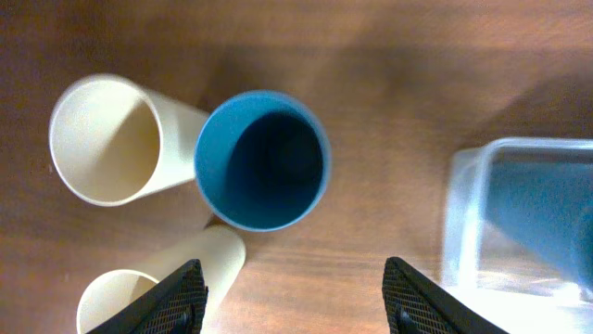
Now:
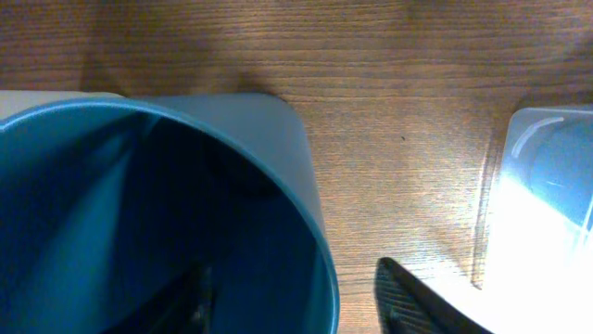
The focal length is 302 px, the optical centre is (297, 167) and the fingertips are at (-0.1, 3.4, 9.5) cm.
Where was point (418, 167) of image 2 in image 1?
[394, 183]
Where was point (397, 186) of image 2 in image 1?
[380, 197]
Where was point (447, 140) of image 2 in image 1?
[415, 167]
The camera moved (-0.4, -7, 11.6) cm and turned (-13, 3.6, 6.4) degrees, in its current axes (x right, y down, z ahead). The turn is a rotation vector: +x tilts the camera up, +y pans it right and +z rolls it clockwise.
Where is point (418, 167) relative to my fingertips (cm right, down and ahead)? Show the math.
In image 1: (394, 183)
Lens distortion: small
Corrected for the turn = (394, 183) rotated by (13, -3.6, -6.4) degrees = (372, 104)
Shift in y = 104 - 167 = -63 px
Pixels from centre = 104 - 167 = -63 px
Depth = (focal length * move down - pixels from centre * move ahead) / shift = (302 * (-7) - (-63) * 11.6) / (-63) = (-2114 - (-730.8)) / (-63) = -1383.2 / (-63) = 22.0 cm
Right of the camera = (x - centre x) * depth / focal length = (418 - 297) * 22.0 / 302 = 8.8 cm
Down from the camera = (y - centre y) * depth / focal length = (167 - 167) * 22.0 / 302 = 0.0 cm
From the fingertips = (right, down, depth) - fingertips = (8.8, 0.0, 22.0) - (-0.1, 3.4, 9.5) = (8.9, -3.4, 12.5) cm
Between the fingers? no
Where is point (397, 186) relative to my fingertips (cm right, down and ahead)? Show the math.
In image 1: (380, 197)
Lens distortion: small
Corrected for the turn = (380, 197) rotated by (13, -3.6, -6.4) degrees = (359, 120)
Shift in y = 120 - 186 = -66 px
Pixels from centre = 120 - 167 = -47 px
Depth = (focal length * move down - pixels from centre * move ahead) / shift = (302 * (-7) - (-47) * 11.6) / (-66) = (-2114 - (-545.2)) / (-66) = -1568.8 / (-66) = 23.8 cm
Right of the camera = (x - centre x) * depth / focal length = (397 - 297) * 23.8 / 302 = 7.9 cm
Down from the camera = (y - centre y) * depth / focal length = (186 - 167) * 23.8 / 302 = 1.5 cm
From the fingertips = (right, down, depth) - fingertips = (7.9, 1.5, 23.8) - (-0.1, 3.4, 9.5) = (8.0, -1.9, 14.3) cm
Between the fingers? no
